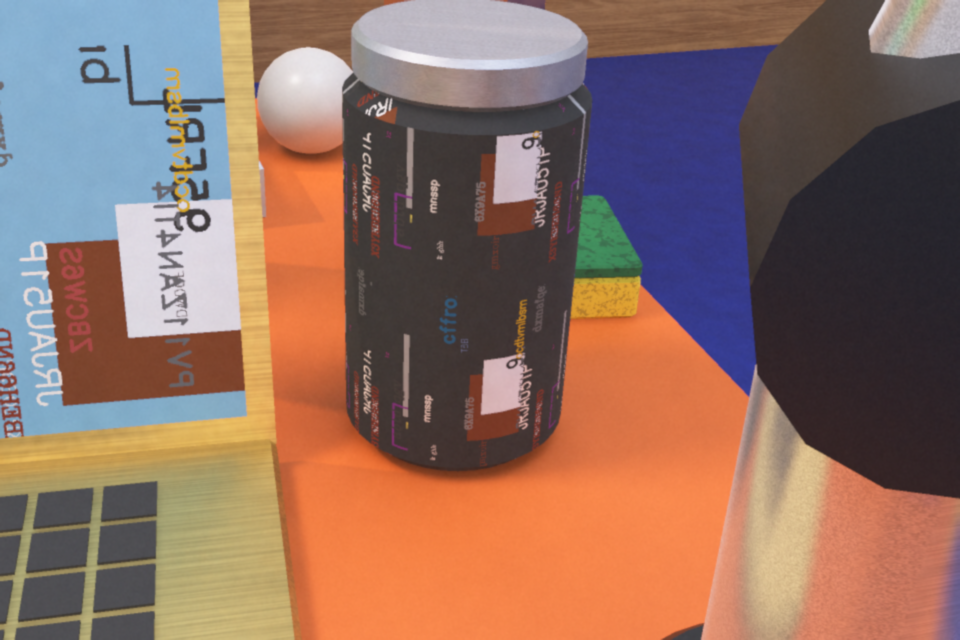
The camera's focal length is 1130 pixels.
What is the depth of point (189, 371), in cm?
36.3
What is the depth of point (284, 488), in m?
0.37
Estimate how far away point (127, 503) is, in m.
0.34
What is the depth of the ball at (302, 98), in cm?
59.2
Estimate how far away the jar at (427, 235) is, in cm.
35.7
